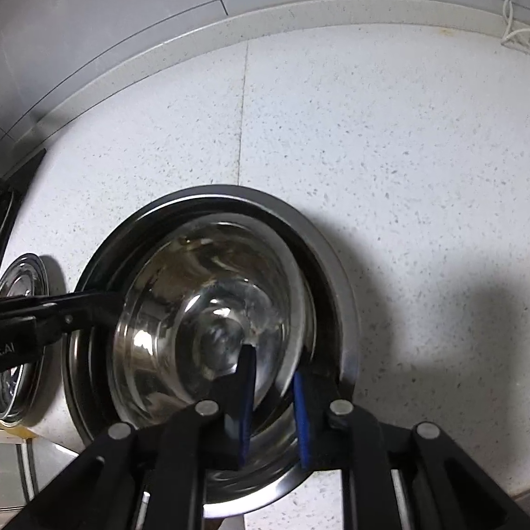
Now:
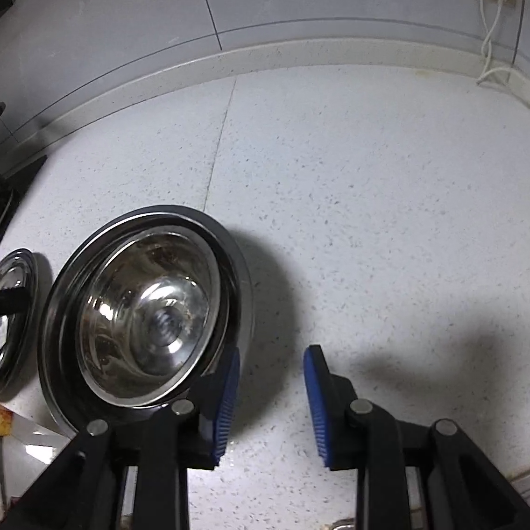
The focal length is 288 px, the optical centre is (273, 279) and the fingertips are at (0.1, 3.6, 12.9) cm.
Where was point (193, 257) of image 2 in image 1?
[256, 253]
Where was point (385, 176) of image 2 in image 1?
[440, 142]
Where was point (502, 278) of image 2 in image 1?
out of view
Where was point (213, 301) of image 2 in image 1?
[294, 309]
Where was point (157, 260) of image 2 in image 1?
[207, 259]
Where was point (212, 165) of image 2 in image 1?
[239, 136]
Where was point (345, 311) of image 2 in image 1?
[423, 301]
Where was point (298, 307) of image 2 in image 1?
[371, 298]
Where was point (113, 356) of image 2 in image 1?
[160, 393]
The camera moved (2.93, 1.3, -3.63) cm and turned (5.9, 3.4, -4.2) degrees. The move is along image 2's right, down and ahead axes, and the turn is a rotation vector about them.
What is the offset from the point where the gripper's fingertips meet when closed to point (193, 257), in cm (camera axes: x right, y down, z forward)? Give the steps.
Same point in image 1: (256, 253)
Lens distortion: too large to triangulate
Depth by eye ≈ 18.6 cm
Right of the camera = (x − centre x) × depth ÷ focal length = (193 − 273) × 18.6 ÷ 288 = -5.2 cm
Down from the camera = (y − centre y) × depth ÷ focal length = (257 − 279) × 18.6 ÷ 288 = -1.4 cm
From the fingertips = (right, down, depth) − fingertips = (-5.2, -1.4, 18.6) − (0.1, 3.6, 12.9) = (-5.3, -5.0, 5.7) cm
Would closing now pinch that exact spot? no
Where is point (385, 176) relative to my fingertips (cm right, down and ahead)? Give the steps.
Same point in image 1: (440, 142)
Lens distortion: too large to triangulate
Depth by eye ≈ 24.8 cm
Right of the camera ≈ 10.8 cm
Down from the camera ≈ -9.8 cm
From the fingertips = (right, down, depth) − fingertips = (10.8, -9.8, 24.8) − (0.1, 3.6, 12.9) = (10.7, -13.4, 11.9) cm
Would closing now pinch that exact spot? no
